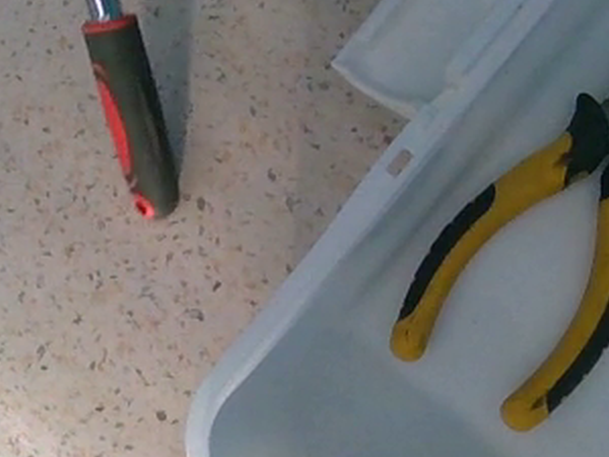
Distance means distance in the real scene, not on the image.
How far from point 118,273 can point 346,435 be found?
9.8 cm

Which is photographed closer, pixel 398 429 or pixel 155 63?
pixel 398 429

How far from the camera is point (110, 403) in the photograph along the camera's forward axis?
0.895 ft

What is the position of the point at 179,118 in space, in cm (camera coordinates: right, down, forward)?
(-4.4, -3.9, 28.3)

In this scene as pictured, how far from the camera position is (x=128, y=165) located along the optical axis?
10.35 inches

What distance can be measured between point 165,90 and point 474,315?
0.436 feet

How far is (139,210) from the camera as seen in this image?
10.86 inches

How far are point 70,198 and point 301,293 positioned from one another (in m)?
0.127

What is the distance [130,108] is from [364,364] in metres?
0.110

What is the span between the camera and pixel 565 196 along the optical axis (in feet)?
0.817

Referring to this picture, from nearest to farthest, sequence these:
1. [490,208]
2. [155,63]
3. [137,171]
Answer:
1. [490,208]
2. [137,171]
3. [155,63]

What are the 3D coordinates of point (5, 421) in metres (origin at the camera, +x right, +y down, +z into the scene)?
(-0.108, 0.070, 0.279)

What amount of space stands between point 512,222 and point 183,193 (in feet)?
0.364

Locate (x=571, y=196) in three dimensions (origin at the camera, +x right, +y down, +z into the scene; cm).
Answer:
(8.2, -1.0, 24.9)

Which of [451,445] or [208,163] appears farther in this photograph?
[208,163]

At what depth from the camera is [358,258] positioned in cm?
20.0

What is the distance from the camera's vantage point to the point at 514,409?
0.233 m

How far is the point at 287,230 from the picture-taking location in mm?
270

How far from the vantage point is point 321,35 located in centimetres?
27.7

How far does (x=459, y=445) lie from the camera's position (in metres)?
0.245

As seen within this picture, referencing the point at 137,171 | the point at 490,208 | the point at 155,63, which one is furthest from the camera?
the point at 155,63

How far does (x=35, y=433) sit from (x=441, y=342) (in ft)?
0.479

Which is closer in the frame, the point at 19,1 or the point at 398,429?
the point at 398,429
